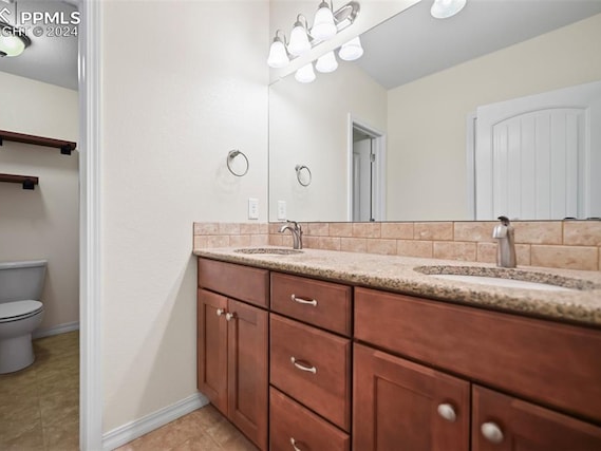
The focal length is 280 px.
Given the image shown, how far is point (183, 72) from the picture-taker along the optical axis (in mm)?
1488

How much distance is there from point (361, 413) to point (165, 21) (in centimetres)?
191

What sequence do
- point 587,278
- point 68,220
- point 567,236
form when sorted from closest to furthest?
point 587,278 → point 567,236 → point 68,220

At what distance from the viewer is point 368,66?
1.49m

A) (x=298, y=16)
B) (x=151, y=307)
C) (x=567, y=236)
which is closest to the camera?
(x=567, y=236)

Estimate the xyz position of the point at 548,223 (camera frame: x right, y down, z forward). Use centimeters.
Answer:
(84, -1, 100)

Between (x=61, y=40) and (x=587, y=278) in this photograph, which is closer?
(x=587, y=278)

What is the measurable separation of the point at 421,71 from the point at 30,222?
3.22 m

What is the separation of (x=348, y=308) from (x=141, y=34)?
1.58 m

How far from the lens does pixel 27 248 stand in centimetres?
235

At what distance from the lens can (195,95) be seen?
1.53m

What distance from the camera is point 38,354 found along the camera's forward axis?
208 centimetres

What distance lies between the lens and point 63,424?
1356mm

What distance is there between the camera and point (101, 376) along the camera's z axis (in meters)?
1.20

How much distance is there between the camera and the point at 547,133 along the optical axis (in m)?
1.03

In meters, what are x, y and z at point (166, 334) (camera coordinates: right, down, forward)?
(-0.70, 0.56, 1.42)

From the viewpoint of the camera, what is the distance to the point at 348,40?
5.03ft

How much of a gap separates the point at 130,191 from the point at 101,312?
1.83 ft

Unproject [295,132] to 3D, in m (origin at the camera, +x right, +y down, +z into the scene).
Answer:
(-0.04, -0.61, 1.85)

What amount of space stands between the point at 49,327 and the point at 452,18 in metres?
3.66

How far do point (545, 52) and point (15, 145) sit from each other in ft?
11.7

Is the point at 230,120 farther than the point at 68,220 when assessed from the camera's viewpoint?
No

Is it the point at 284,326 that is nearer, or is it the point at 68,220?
the point at 284,326
